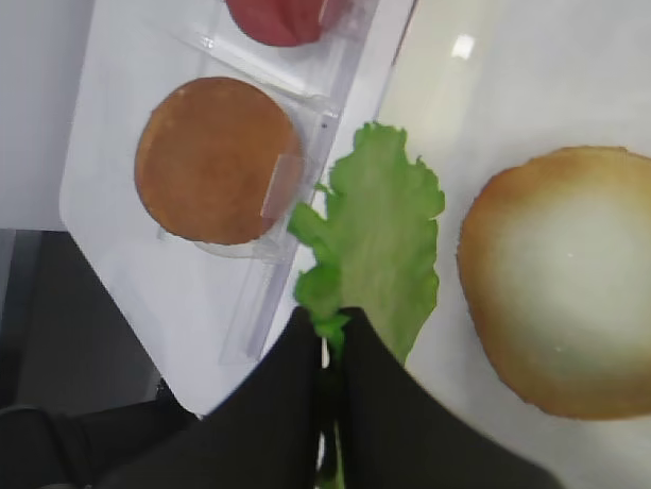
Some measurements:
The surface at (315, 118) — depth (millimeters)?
312mm.
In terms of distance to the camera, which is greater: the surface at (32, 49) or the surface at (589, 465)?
The surface at (32, 49).
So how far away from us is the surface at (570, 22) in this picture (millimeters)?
202mm.
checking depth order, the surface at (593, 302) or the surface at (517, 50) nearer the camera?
The surface at (593, 302).
